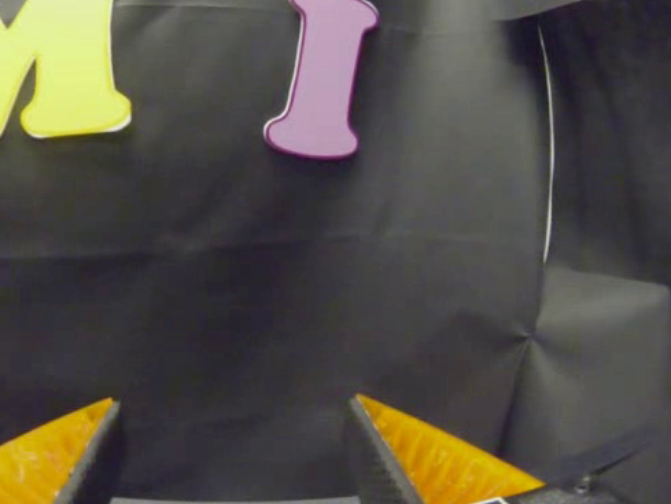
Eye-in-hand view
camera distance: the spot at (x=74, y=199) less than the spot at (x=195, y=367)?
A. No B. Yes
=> B
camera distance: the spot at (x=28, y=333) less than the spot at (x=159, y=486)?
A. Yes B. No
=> A
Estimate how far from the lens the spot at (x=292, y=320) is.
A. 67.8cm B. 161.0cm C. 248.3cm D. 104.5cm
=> A
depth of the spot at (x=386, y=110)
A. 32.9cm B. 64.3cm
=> B
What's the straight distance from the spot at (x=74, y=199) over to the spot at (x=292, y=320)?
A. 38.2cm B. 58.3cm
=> A
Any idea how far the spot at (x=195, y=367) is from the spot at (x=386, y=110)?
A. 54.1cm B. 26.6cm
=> A
